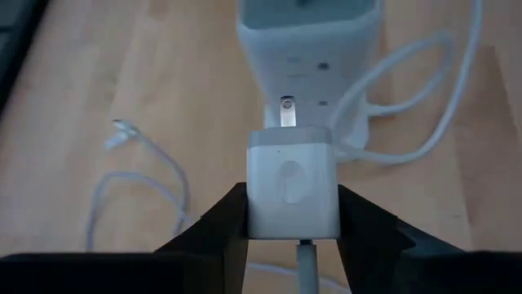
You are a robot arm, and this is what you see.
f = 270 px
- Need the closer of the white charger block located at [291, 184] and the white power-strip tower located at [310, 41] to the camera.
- Closer: the white charger block
